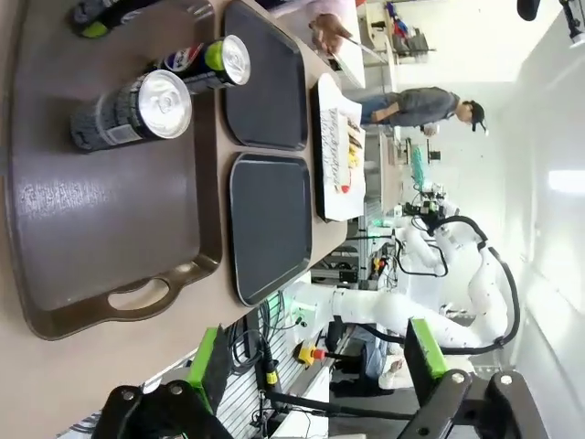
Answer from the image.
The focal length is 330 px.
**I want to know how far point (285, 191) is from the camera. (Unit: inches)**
~27.5 in.

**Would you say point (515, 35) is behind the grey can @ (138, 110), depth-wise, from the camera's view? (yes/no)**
Yes.

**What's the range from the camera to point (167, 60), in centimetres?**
~30.3 cm.

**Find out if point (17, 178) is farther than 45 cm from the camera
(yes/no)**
No.

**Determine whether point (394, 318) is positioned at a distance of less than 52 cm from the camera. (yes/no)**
No.

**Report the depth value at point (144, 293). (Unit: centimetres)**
~34.1 cm.

